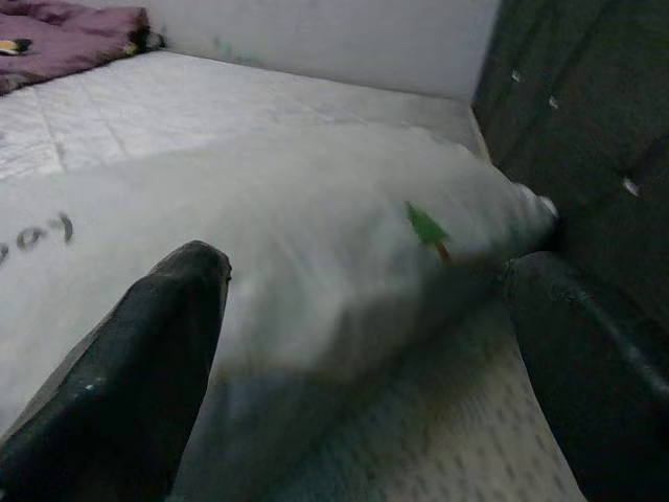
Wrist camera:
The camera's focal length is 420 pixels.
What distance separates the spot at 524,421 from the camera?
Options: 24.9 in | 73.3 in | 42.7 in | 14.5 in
14.5 in
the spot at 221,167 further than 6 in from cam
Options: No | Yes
Yes
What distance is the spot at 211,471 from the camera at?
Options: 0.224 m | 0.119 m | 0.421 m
0.224 m
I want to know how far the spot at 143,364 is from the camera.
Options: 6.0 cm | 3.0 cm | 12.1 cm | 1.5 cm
6.0 cm
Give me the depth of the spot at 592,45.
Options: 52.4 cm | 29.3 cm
52.4 cm
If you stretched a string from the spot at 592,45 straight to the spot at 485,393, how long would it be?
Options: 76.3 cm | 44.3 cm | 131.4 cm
44.3 cm
